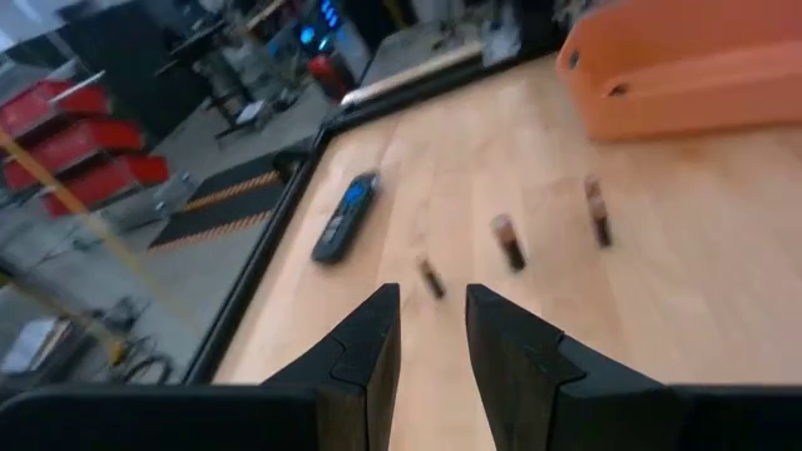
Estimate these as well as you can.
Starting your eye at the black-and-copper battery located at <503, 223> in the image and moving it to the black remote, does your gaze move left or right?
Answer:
Left
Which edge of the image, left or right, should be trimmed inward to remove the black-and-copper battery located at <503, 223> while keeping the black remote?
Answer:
Right
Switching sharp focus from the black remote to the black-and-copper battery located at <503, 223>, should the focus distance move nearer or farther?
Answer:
Nearer
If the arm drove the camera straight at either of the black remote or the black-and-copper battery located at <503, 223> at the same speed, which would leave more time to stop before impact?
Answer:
The black remote
